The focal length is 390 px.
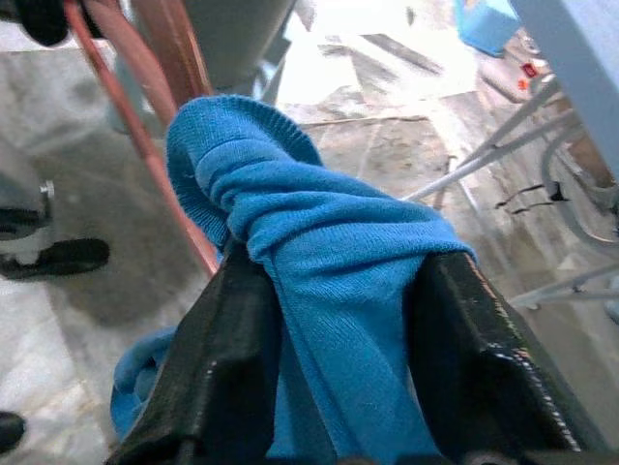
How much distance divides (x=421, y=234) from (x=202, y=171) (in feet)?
0.15

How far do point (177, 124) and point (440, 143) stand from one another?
4.369 ft

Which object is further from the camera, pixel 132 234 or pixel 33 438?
pixel 132 234

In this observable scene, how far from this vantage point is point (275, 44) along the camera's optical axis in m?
0.82

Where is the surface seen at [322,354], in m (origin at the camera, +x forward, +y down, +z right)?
(0.067, 0.021, 0.002)

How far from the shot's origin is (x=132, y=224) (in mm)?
866

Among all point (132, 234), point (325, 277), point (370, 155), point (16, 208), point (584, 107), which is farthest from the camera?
point (370, 155)

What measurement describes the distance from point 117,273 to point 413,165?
879 millimetres

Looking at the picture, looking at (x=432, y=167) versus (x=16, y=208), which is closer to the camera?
(x=16, y=208)

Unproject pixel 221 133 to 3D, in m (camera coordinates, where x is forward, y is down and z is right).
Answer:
(0.083, -0.020, -0.018)

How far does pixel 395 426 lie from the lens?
0.217 ft

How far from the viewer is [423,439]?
0.215 feet

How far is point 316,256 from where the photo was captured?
6.8 cm

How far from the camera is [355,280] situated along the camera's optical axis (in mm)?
68

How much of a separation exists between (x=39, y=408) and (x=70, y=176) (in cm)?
45.9

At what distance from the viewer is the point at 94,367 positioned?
28.88 inches

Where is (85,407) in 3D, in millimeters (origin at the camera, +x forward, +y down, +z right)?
(704, 321, -399)

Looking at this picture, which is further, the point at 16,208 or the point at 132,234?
the point at 132,234

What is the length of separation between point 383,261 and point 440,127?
138.5 centimetres

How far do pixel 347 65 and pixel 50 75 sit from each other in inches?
32.69

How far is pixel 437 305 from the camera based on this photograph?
67mm

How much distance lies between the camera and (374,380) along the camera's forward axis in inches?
2.61

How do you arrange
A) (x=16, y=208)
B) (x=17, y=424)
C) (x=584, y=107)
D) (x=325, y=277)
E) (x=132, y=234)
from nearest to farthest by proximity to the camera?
(x=325, y=277)
(x=584, y=107)
(x=16, y=208)
(x=17, y=424)
(x=132, y=234)
